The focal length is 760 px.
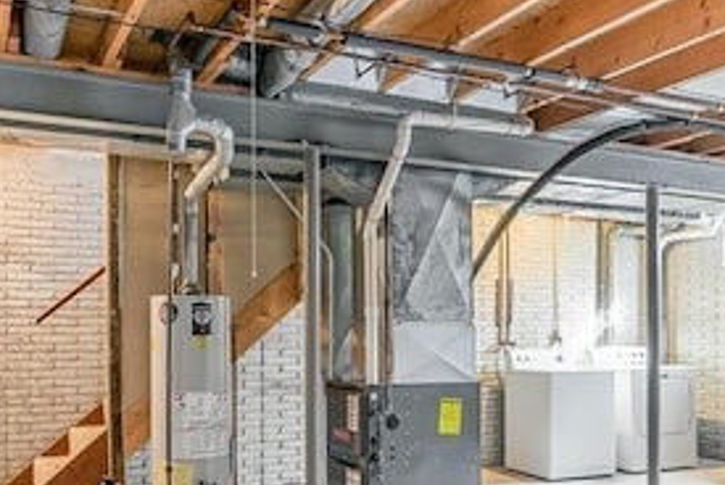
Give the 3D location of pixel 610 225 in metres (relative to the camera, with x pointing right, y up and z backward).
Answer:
(2.61, 0.14, -8.30)

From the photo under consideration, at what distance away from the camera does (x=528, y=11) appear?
11.0 feet

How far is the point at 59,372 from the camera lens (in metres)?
5.63

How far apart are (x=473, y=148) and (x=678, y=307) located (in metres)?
4.91

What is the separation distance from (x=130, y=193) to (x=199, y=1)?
192cm

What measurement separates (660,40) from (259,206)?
112 inches

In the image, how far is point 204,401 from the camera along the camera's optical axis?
14.6 feet

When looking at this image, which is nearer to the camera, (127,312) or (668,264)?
(127,312)

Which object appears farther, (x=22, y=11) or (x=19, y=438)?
(x=19, y=438)

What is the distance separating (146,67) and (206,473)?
2.33 metres

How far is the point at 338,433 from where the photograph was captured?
14.9ft

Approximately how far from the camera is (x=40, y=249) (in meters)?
5.71

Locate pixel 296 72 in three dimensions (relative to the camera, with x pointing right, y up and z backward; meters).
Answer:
(-0.32, 0.78, -3.70)

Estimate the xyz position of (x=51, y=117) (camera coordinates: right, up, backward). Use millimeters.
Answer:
(-1440, 563, -3545)

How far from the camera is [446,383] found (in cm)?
448

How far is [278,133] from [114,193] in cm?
152

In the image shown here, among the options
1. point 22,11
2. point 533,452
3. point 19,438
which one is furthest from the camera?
point 533,452

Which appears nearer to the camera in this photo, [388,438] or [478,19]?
[478,19]

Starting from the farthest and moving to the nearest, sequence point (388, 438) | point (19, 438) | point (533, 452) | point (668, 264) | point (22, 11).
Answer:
point (668, 264)
point (533, 452)
point (19, 438)
point (388, 438)
point (22, 11)

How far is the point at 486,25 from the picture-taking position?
336 cm

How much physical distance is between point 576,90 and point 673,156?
1601 millimetres

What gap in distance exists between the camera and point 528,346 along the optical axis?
777 cm

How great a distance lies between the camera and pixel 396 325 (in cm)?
443
